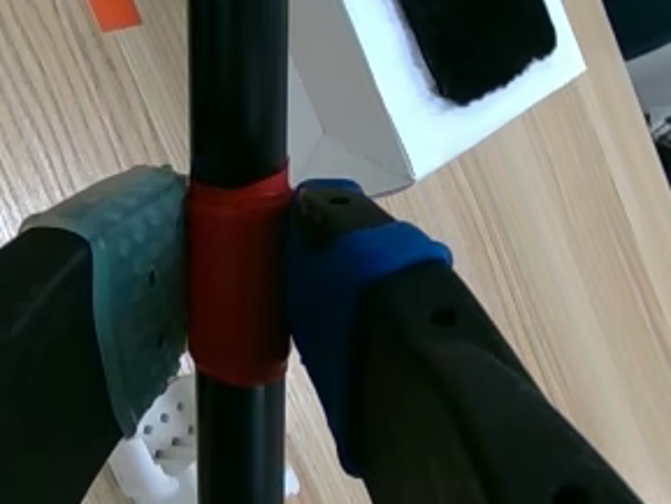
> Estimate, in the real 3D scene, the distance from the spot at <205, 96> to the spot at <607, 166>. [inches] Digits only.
20.9
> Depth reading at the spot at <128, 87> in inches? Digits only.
13.7
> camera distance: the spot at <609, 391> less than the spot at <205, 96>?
no
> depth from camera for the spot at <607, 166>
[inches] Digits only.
23.9
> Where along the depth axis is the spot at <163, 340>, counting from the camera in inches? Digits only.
4.7
